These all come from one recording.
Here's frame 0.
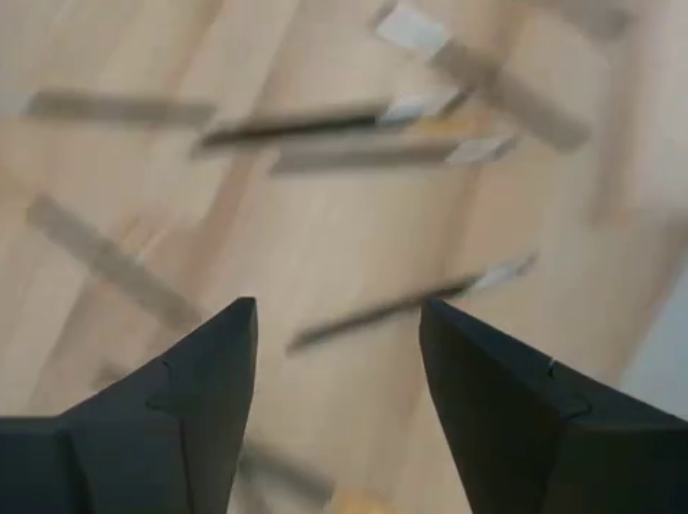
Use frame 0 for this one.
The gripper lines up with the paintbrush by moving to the right.
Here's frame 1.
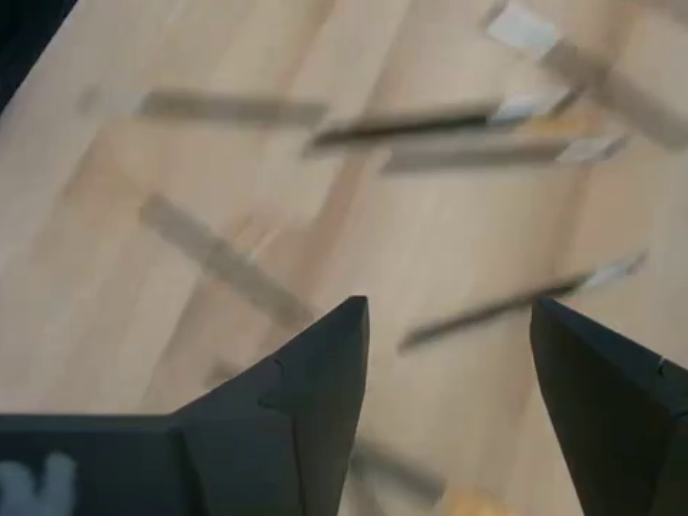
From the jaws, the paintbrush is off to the right as seen in the photo.
